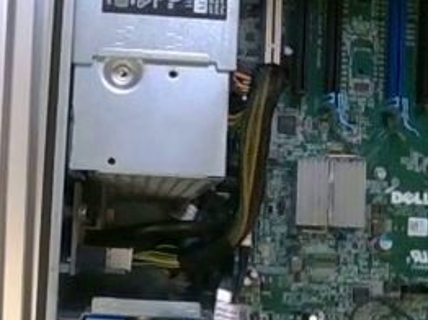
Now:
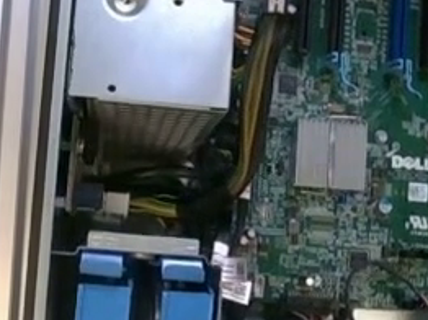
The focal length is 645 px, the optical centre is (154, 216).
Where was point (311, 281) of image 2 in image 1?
[314, 318]
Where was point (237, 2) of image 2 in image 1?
[230, 72]
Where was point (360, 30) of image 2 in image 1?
[356, 68]
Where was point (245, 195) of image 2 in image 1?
[247, 241]
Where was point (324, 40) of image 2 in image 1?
[321, 79]
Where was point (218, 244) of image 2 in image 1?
[220, 292]
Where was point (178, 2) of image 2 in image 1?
[173, 74]
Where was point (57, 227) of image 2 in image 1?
[63, 287]
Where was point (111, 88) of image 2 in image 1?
[111, 161]
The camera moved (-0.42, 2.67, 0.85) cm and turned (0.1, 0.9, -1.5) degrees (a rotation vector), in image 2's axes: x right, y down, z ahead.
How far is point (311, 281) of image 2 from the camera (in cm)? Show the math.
In image 1: (314, 318)
Lens distortion: small
With the camera's turn undone = (314, 318) rotated by (-0.1, -0.9, 1.5) degrees = (301, 323)
Disparity in y = 323 - 281 = 42 px
Pixels from centre = 323 - 216 = 107 px
Depth = (focal length * move down - pixels from centre * move ahead) / disparity = (645 * 2.67 - 107 * 0.85) / 42 = (1722.15 - 90.95) / 42 = 1631.2 / 42 = 38.8 cm
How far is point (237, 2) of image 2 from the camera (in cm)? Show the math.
In image 1: (230, 72)
Lens distortion: small
With the camera's turn undone = (230, 72) rotated by (-0.1, -0.9, 1.5) degrees = (223, 75)
Disparity in y = 75 - 2 = 73 px
Pixels from centre = 75 - 216 = -141 px
Depth = (focal length * move down - pixels from centre * move ahead) / disparity = (645 * 2.67 - (-141) * 0.85) / 73 = (1722.15 - (-119.85)) / 73 = 1842 / 73 = 25.2 cm
